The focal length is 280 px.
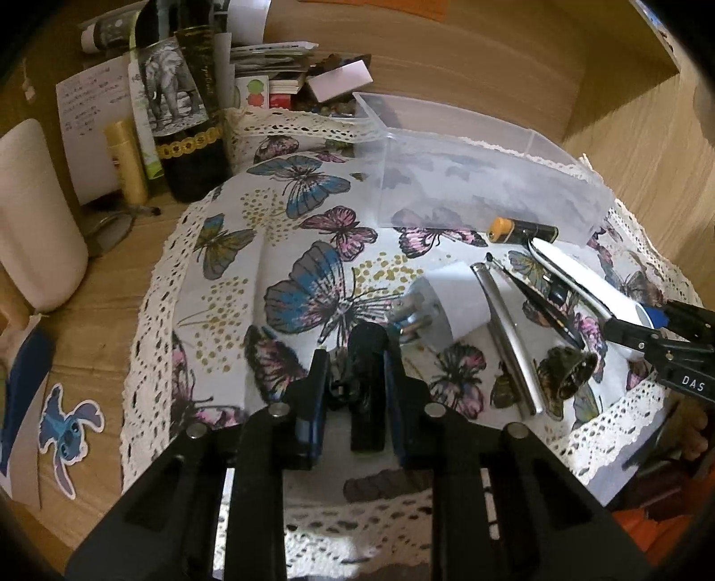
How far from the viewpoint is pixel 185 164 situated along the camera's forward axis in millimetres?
188

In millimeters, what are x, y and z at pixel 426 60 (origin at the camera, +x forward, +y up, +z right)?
(290, 335, 101)

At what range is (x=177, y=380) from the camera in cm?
10.9

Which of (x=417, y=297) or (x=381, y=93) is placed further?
(x=381, y=93)

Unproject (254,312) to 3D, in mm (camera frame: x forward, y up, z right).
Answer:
(135, -12, -54)

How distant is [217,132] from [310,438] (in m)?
0.25

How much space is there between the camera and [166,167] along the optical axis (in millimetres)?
186

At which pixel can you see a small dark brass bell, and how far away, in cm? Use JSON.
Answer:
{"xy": [567, 371], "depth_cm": 10.8}

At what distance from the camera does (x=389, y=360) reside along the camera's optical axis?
107 mm

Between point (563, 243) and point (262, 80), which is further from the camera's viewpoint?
point (563, 243)

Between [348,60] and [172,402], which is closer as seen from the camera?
[172,402]

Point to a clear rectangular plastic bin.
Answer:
(474, 179)

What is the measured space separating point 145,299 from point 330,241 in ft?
0.43

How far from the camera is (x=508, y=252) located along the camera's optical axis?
0.656 ft

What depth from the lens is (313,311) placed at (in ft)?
0.48

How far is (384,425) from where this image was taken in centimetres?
10.0

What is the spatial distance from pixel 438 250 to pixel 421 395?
4.96 inches

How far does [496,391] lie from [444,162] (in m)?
0.14

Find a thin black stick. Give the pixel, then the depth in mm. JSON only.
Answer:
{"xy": [532, 295], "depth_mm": 146}

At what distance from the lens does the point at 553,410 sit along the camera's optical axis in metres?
0.12

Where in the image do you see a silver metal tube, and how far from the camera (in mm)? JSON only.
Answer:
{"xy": [505, 335], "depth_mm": 137}
